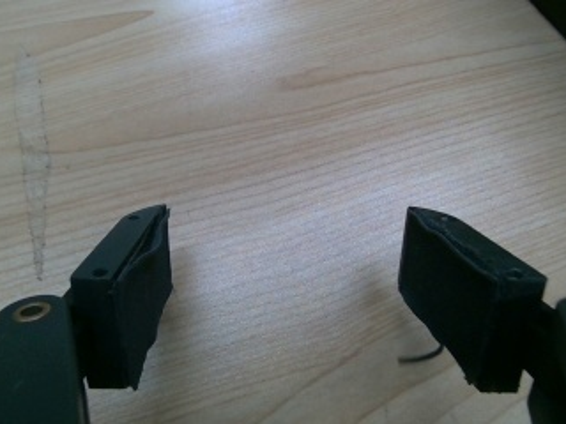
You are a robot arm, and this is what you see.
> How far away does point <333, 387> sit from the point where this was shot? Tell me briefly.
Close to 4.0 inches.
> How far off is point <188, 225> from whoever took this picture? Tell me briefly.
Close to 4.6 inches.
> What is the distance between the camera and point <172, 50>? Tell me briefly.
The depth is 5.7 inches.
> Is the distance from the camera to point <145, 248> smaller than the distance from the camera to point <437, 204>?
Yes
